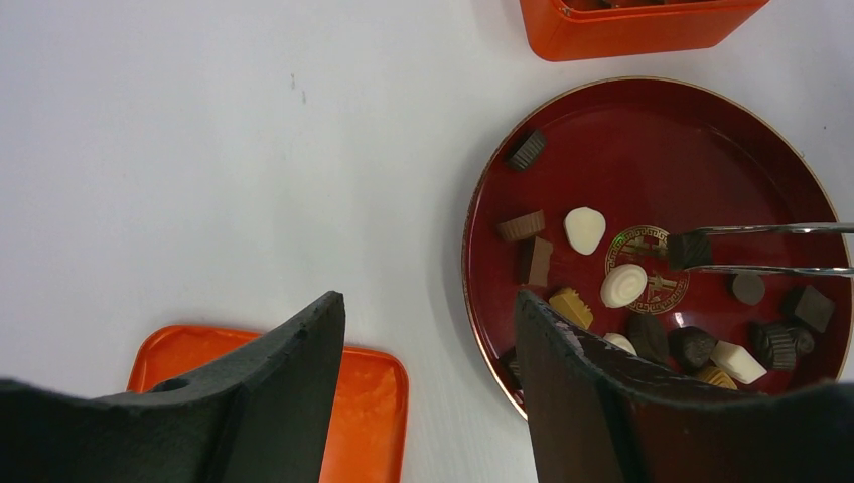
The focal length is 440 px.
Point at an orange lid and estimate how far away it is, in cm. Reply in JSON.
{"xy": [363, 457], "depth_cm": 30.0}
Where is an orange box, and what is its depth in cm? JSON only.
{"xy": [573, 30], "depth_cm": 33.0}
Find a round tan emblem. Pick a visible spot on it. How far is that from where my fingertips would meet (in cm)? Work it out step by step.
Where the fingertips would meet: pixel (428, 297), depth ≈ 14.9 cm
Round tan emblem: pixel (638, 246), depth ≈ 34.1 cm
Ahead = object depth − fingertip depth = 34.1 − 14.9 = 19.2 cm
Right of the fingertips ≈ 16.3 cm
Down from the fingertips ≈ -1.6 cm
Distance = √(ahead² + right² + down²) = √(19.2² + 16.3² + (-1.6)²) = 25.2 cm
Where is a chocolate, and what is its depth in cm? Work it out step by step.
Position in the image: (808, 306)
Edges: (801, 321), (817, 289)
Size in the image = √((817 − 801)² + (321 − 289)²) = 36 px
True size ≈ 2.8 cm
Distance = focal length × true size ÷ size in the image = 440 × 2.8 ÷ 36 = 34.2 cm
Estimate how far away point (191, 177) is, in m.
0.32
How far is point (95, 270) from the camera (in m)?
0.30
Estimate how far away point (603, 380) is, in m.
0.07
